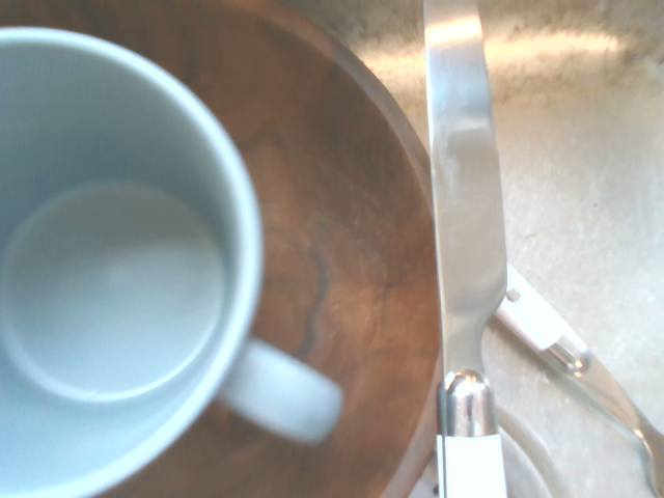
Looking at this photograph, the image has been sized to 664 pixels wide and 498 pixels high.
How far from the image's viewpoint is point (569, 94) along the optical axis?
0.683ft

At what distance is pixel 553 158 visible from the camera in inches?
8.04

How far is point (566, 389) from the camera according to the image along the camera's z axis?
0.621ft

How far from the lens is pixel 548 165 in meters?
0.20

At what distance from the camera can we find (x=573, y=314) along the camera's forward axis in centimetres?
19.3

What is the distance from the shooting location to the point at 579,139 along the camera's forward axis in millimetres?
206

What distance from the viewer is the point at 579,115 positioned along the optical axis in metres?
0.21

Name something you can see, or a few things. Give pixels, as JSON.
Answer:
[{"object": "white-handled knife", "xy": [467, 208]}]
